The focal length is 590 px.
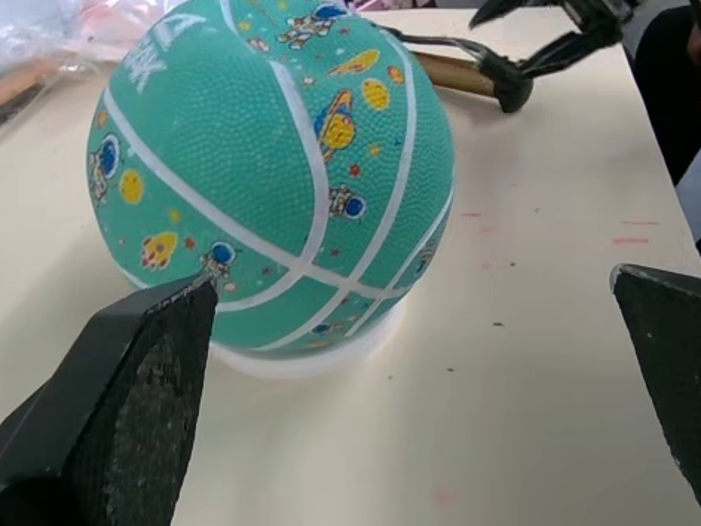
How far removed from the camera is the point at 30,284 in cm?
35.5

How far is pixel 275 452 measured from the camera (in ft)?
0.828

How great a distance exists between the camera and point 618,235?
346mm

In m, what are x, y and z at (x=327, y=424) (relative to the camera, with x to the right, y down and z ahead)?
(-0.010, 0.071, 0.261)

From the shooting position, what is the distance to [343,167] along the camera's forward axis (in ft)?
0.624

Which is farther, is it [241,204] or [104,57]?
[104,57]

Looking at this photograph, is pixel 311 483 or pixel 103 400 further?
pixel 311 483

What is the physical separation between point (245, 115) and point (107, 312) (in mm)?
122

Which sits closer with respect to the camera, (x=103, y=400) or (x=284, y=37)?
(x=103, y=400)

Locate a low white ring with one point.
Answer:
[314, 366]

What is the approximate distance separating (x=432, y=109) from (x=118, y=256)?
0.128 m

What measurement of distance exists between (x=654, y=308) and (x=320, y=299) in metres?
0.132

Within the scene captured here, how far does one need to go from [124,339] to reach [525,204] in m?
0.340

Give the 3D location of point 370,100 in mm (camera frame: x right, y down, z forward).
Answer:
(7, -55, 196)

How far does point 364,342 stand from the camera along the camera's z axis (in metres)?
0.293

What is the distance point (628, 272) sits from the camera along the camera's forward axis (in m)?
0.099

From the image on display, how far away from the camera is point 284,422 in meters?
0.263

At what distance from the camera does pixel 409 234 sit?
212 mm
